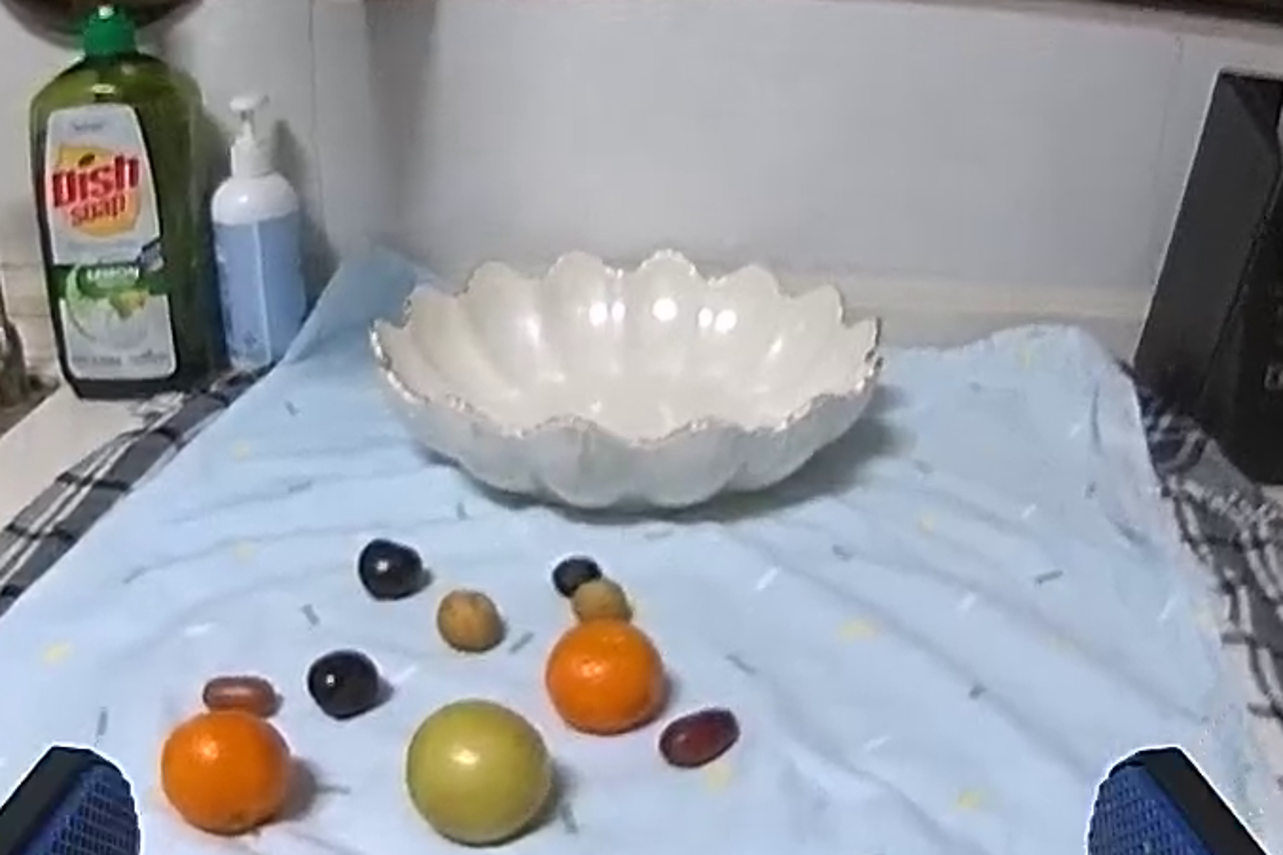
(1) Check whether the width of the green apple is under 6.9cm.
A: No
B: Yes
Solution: B
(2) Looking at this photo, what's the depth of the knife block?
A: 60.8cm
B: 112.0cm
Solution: A
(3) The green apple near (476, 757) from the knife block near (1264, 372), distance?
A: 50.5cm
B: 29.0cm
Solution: A
